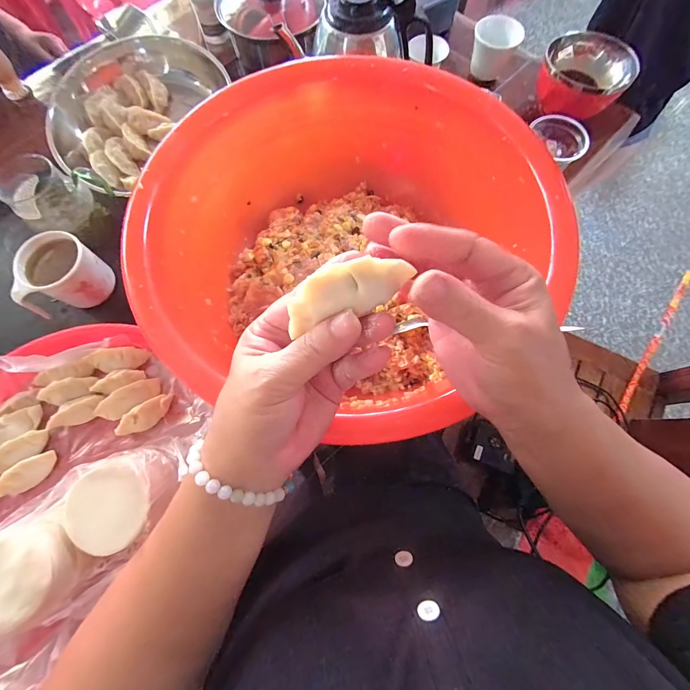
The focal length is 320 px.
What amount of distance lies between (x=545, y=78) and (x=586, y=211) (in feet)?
3.627

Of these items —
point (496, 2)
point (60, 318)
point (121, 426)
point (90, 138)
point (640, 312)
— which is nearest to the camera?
point (121, 426)

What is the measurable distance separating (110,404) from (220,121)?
0.334 meters

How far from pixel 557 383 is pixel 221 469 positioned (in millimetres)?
189

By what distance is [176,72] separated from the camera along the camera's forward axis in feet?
1.564

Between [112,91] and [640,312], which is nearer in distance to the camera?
[112,91]

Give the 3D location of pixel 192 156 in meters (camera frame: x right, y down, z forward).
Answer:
(-0.164, -0.203, 0.344)

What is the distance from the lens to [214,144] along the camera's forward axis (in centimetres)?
35.8

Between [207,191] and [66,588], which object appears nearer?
[66,588]

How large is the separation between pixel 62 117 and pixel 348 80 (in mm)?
416

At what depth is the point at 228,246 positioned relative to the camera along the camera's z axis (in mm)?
412

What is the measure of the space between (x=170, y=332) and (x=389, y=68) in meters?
0.364

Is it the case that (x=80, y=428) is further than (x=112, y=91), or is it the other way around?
(x=112, y=91)

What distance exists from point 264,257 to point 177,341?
0.523 feet

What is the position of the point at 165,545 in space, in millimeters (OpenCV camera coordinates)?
(-109, 121, 194)

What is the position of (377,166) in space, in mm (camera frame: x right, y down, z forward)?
(44, -244, 437)

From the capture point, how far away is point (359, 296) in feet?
0.525

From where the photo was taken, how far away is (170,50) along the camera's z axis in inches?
17.91

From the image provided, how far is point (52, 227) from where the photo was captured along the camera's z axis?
411 millimetres

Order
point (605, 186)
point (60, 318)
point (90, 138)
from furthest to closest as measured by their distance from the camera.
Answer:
point (605, 186) → point (90, 138) → point (60, 318)

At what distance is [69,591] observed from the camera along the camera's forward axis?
285 mm

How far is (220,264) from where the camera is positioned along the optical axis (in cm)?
39.9

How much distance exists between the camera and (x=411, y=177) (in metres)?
0.428
